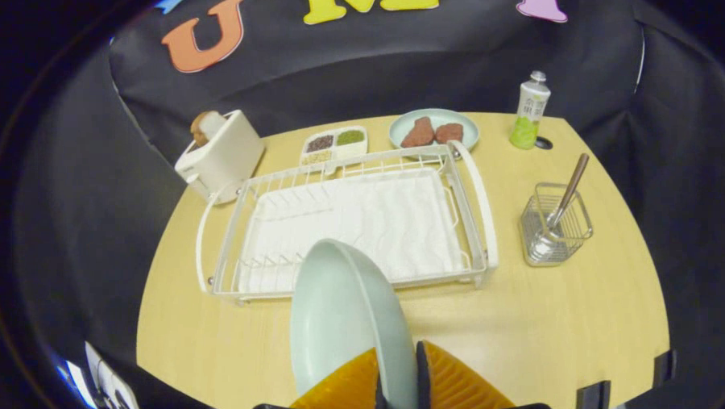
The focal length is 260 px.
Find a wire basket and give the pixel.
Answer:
[557, 234]

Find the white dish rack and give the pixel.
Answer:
(358, 220)

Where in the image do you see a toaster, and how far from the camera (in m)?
[222,152], 0.505 m

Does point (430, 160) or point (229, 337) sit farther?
point (430, 160)

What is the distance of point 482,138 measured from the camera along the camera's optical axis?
0.56 metres

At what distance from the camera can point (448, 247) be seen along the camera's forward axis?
372 mm

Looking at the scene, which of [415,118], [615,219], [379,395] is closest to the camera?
[379,395]

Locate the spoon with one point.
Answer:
(570, 188)

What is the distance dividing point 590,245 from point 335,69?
786mm

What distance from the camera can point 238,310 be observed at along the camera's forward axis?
1.291 feet

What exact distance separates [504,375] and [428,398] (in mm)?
270

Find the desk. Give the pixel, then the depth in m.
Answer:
(568, 326), 0.238 m

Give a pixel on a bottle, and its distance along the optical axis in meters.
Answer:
(530, 111), 0.405 meters

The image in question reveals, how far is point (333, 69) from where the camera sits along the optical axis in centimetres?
65.4

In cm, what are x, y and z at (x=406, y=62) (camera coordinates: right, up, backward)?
(9.8, 46.8, -62.2)

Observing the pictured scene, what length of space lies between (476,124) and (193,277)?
76.3 centimetres

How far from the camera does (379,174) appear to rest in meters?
0.51

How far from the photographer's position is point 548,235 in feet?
0.92

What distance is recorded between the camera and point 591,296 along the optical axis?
25.4 centimetres

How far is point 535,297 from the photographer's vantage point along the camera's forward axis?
0.29 m

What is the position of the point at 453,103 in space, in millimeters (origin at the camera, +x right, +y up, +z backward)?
(261, 371, -717)

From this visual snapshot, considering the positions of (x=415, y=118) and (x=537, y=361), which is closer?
(x=537, y=361)

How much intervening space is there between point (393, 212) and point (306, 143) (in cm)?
37.7
